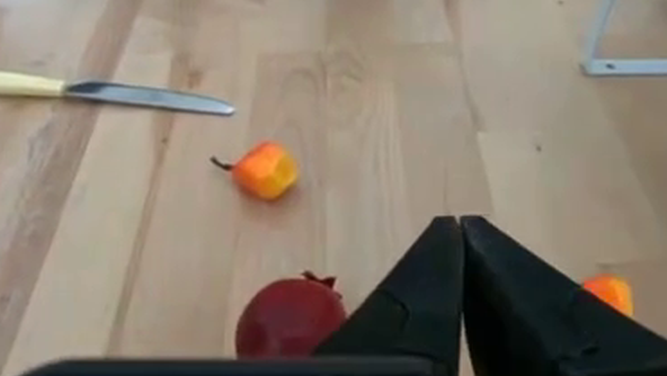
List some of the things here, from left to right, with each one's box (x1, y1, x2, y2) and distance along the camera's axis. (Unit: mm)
- orange pepper: [210, 142, 298, 200], 311 mm
- red pomegranate: [236, 272, 347, 358], 235 mm

